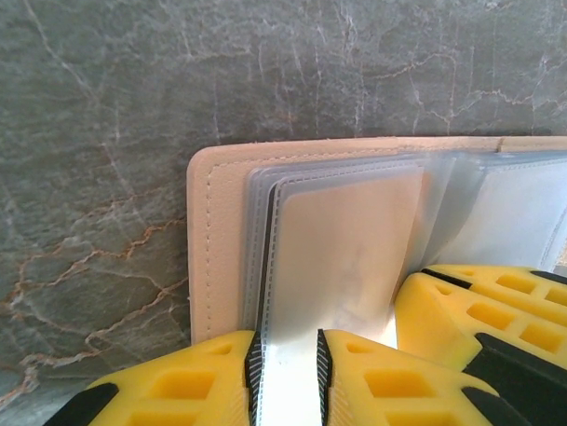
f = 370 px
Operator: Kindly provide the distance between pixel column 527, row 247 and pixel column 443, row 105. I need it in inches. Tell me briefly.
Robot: 3.6 inches
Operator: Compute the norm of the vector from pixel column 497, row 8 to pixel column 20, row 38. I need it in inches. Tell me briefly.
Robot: 4.5 inches
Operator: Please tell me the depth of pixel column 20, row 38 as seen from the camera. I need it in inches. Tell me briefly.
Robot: Looks like 2.2 inches.
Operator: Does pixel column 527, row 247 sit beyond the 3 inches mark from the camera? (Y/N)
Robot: Y
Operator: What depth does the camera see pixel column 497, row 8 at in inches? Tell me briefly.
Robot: It's 4.0 inches away.
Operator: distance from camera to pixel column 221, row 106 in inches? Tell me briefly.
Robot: About 3.0 inches.
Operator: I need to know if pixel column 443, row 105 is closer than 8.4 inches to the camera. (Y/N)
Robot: Y
